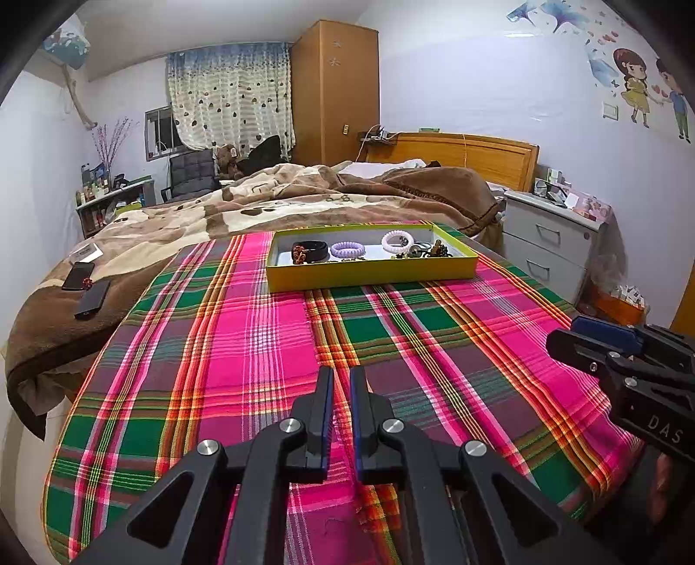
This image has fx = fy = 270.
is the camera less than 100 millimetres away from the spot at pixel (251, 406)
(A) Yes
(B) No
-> B
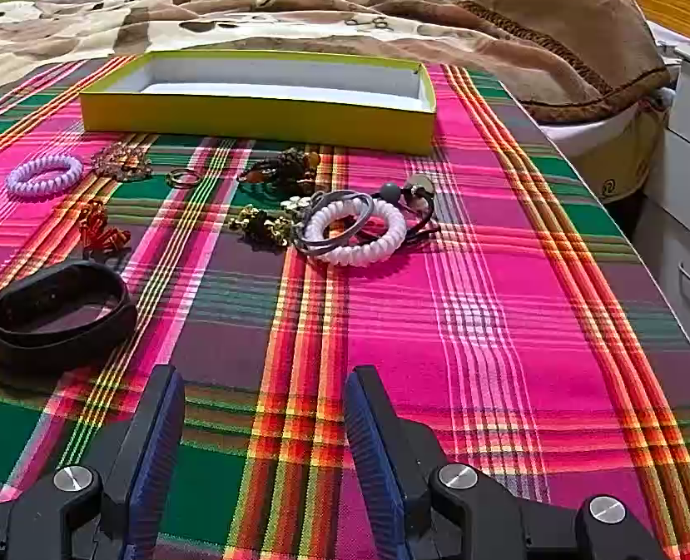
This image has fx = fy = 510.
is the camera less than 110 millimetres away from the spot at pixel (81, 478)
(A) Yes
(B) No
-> A
